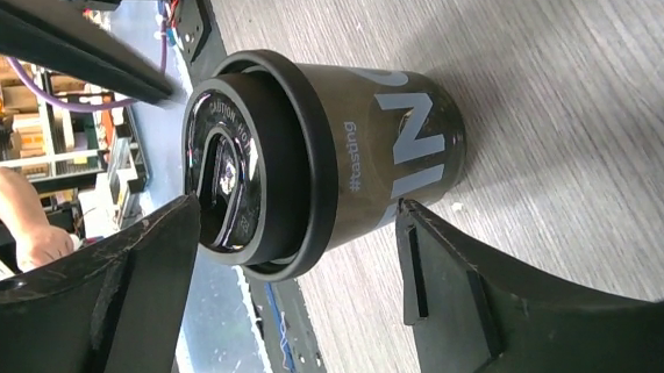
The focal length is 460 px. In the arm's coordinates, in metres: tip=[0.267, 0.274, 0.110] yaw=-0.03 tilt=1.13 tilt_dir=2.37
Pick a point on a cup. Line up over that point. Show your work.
Cup: pixel (305, 155)
Where the gripper would land: (294, 209)
Error right in the picture ≈ -0.001 m
Error up in the picture ≈ 0.017 m
Picture right, in the arm's axes = (cos(yaw), sin(yaw)) = (cos(-0.03), sin(-0.03)) = (1.000, -0.030)
Picture up, in the arm's axes = (-sin(yaw), cos(yaw)) = (0.030, 1.000)
Move = error right × picture right + error up × picture up = -0.001 × (1.000, -0.030) + 0.017 × (0.030, 1.000) = (0.000, 0.017) m
New position = tip + move = (0.267, 0.274) + (0.000, 0.017) = (0.267, 0.291) m
Length of the move = √(0.000² + 0.017²) = 0.017 m
Lined up to begin with (within 0.02 m)? 0.017 < 0.02, so yes
